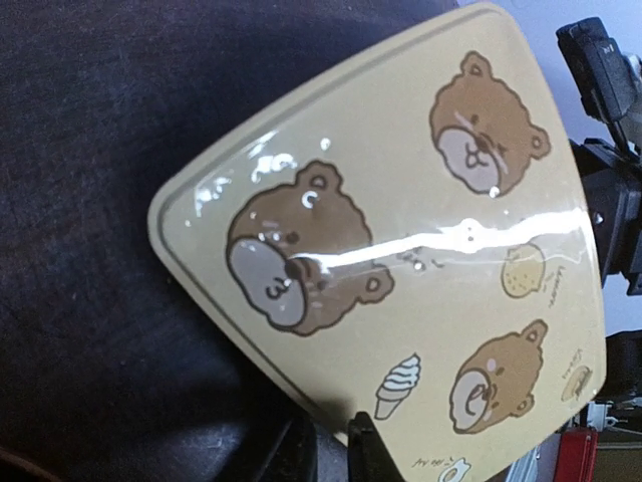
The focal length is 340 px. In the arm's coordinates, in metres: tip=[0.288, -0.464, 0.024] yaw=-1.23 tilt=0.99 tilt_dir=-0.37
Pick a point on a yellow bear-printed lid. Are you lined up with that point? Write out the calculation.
Yellow bear-printed lid: at (384, 236)
Where the gripper would land, going straight down: (333, 426)
Error right in the image ≈ -0.008 m, ignoring height (the point only appears right of the landing spot because of the viewpoint)
Error up in the image ≈ 0.053 m
Image right, in the arm's axes = (cos(yaw), sin(yaw)) = (cos(-1.23), sin(-1.23)) = (0.334, -0.942)
Image up, in the arm's axes = (-sin(yaw), cos(yaw)) = (0.942, 0.334)
Move = error right · image right + error up · image up = -0.008 · (0.334, -0.942) + 0.053 · (0.942, 0.334) = (0.047, 0.025) m
Goal = tip + move = (0.288, -0.464) + (0.047, 0.025) = (0.335, -0.439) m
Length of the move = √(0.047² + 0.025²) = 0.053 m
Lined up (within 0.02 m)? 0.053 ≥ 0.02, so no
